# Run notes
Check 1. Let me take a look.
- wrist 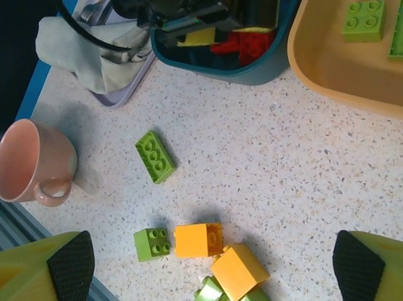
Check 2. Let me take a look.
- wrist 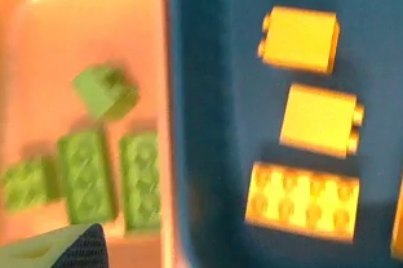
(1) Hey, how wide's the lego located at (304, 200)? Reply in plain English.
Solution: 3.6 cm, roughly.
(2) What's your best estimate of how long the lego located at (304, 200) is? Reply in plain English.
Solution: Estimated 6.3 cm.
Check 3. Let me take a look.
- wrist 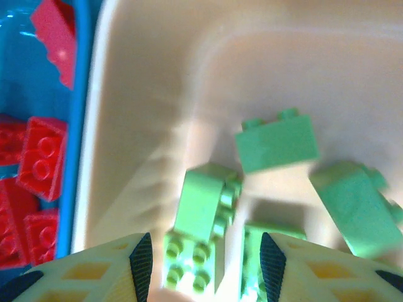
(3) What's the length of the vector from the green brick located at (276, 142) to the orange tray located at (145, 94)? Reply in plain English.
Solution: About 6.1 cm, straight-line.
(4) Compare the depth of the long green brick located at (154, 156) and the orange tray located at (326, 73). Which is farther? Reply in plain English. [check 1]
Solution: The long green brick is more distant.
